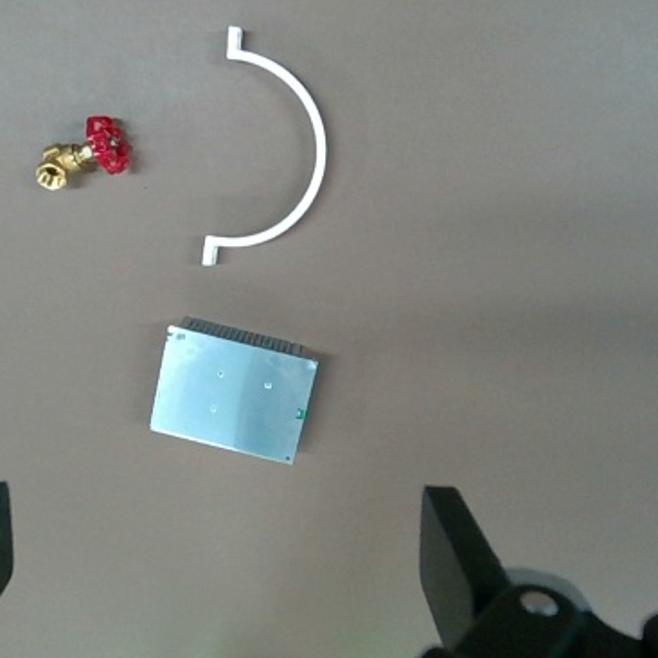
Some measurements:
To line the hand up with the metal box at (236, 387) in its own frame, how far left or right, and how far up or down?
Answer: Left 1.0 centimetres and down 8.4 centimetres.
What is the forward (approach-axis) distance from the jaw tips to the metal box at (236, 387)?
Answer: About 42.9 centimetres.
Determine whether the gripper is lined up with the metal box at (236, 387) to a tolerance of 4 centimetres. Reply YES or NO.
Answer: NO
